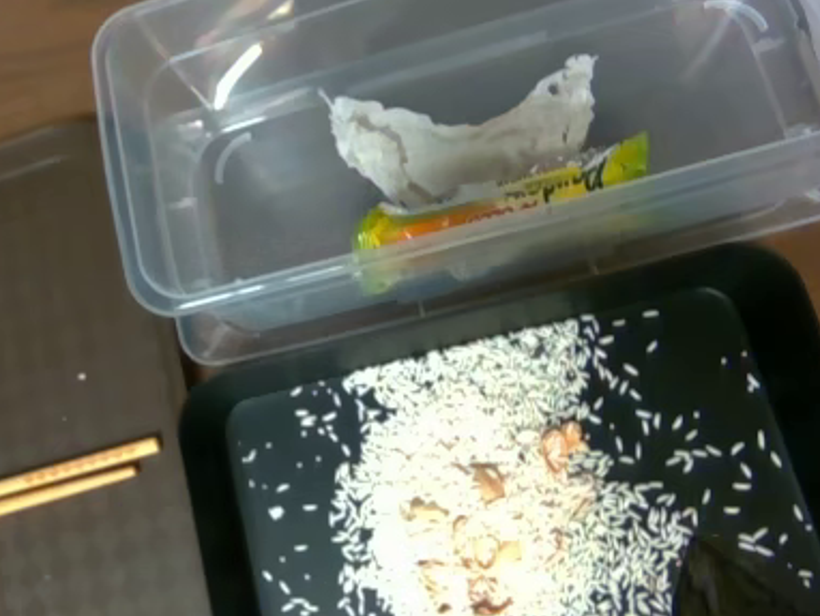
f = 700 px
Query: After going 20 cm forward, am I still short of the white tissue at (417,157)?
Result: Yes
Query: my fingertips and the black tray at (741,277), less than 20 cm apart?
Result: No
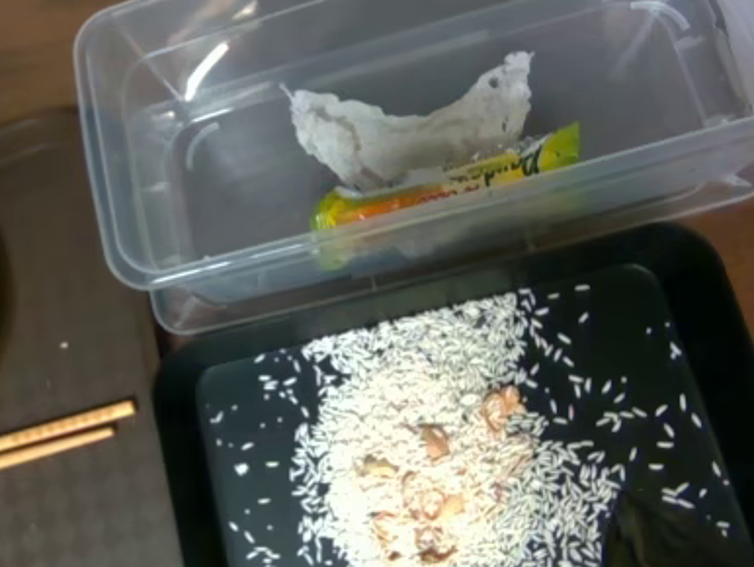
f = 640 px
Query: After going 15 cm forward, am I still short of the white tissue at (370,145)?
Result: Yes
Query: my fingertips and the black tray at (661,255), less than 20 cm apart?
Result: No
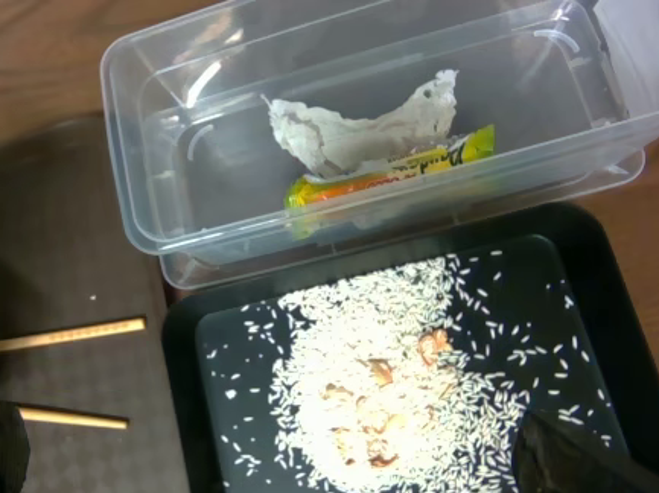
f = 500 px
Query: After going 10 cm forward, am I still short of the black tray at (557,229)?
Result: Yes
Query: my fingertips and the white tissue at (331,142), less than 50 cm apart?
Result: Yes
